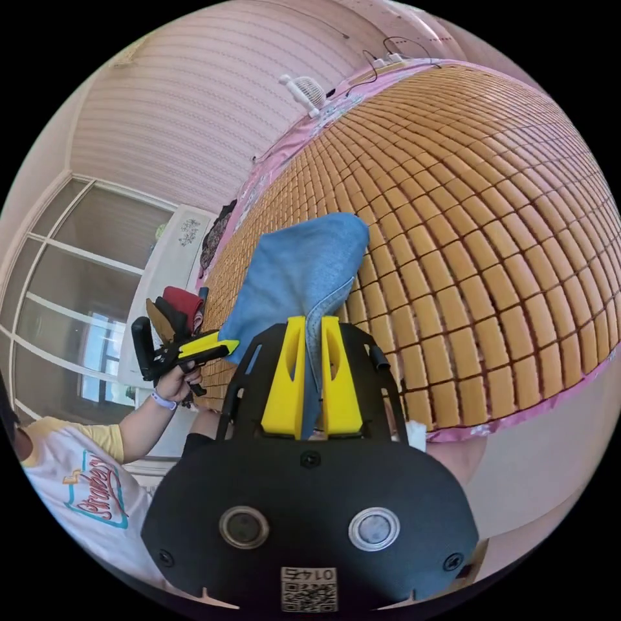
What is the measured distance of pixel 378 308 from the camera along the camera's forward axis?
0.600 feet

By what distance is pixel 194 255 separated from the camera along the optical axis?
5.100 feet

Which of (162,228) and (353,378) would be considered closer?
(353,378)

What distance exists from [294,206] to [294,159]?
1.269ft

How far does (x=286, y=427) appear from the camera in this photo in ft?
0.189

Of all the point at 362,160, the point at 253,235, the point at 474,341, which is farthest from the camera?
the point at 253,235

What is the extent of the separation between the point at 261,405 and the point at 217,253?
1392mm

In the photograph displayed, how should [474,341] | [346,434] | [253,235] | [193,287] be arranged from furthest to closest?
[193,287]
[253,235]
[474,341]
[346,434]

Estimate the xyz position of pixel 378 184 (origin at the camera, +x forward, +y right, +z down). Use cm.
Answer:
(22.2, 10.0, -20.0)

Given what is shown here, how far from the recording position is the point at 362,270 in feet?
0.684

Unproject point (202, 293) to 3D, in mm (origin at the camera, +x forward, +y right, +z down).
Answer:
(986, -673, -144)

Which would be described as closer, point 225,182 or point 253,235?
point 253,235

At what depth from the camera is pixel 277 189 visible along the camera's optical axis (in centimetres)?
57.2

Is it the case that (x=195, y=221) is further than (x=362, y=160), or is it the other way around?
(x=195, y=221)

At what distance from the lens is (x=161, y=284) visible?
1.274m

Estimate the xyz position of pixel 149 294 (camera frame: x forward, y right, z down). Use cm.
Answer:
(118.7, -140.4, -19.8)

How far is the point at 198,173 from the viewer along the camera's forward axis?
134.2 centimetres

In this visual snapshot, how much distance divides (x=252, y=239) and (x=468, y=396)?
2.297 ft

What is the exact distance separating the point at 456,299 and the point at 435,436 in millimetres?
116

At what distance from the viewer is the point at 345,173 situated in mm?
293

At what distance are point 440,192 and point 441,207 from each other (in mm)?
25

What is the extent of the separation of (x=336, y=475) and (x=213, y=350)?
0.860 feet

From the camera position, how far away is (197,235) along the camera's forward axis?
1621 mm
